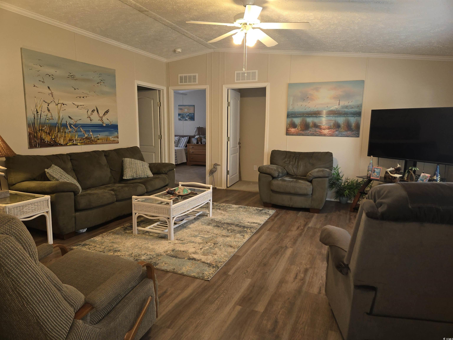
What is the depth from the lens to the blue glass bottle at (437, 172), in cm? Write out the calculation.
Edge pixels: (437, 164), (438, 181)
Physical size across the view ≈ 22.3 cm
Size in pixels = sqrt((438 - 437)^2 + (181 - 164)^2) = 17 px
Focal length ≈ 300 px
Depth = focal length * physical size / size in pixels = 300 * 22.3 / 17 = 393.5 cm
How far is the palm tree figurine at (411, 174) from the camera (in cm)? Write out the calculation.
Edge pixels: (403, 177), (418, 177)
Physical size across the view ≈ 21.0 cm
Size in pixels = 418 - 403 = 15 px
Depth = focal length * physical size / size in pixels = 300 * 21.0 / 15 = 420.0 cm
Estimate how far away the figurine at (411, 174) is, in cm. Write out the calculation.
Edge pixels: (403, 176), (417, 175)
Physical size across the view ≈ 18.8 cm
Size in pixels = sqrt((417 - 403)^2 + (176 - 175)^2) = 14 px
Depth = focal length * physical size / size in pixels = 300 * 18.8 / 14 = 402.9 cm
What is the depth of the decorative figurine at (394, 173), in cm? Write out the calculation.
Edge pixels: (383, 175), (402, 175)
Physical size across the view ≈ 25.6 cm
Size in pixels = 402 - 383 = 19 px
Depth = focal length * physical size / size in pixels = 300 * 25.6 / 19 = 404.2 cm
